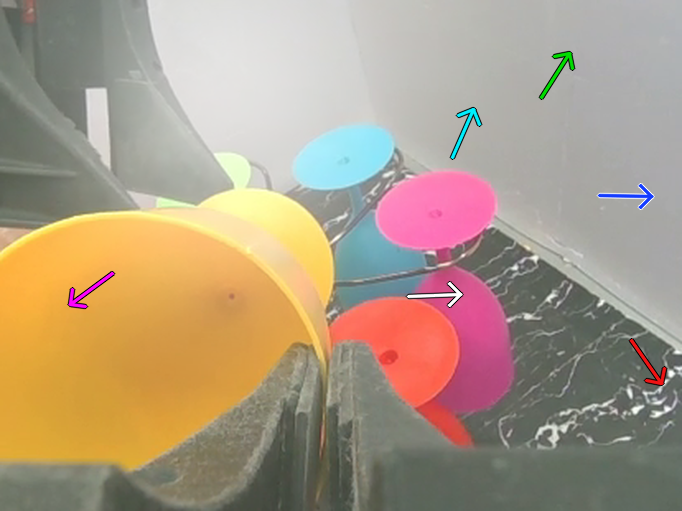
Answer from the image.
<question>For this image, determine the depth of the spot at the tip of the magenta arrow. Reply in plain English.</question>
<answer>Roughly 6.1 inches.</answer>
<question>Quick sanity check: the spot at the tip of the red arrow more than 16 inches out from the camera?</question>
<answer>yes</answer>
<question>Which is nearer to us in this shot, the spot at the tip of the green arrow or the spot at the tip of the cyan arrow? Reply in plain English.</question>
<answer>Should be the spot at the tip of the green arrow.</answer>
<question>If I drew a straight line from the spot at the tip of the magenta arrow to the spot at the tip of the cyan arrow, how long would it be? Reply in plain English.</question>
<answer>I get 29.3 inches.</answer>
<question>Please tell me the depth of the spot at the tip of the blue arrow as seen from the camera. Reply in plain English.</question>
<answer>Around 25.5 inches.</answer>
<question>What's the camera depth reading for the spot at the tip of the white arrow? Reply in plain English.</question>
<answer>Estimated at 17.4 inches.</answer>
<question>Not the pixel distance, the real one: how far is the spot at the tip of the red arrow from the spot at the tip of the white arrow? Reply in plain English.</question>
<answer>About 13.5 inches apart.</answer>
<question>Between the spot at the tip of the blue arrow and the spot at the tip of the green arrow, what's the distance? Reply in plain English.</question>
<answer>Approximately 6.6 inches.</answer>
